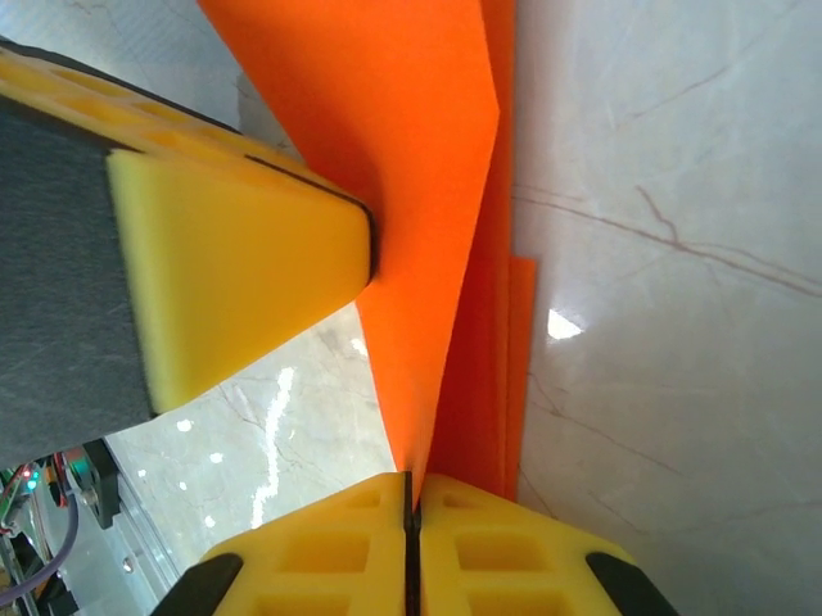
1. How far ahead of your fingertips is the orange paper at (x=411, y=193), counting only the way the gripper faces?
0.009 meters
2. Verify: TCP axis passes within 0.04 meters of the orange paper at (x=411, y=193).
Nope
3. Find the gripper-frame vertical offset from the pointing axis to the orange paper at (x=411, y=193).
0.054 meters up
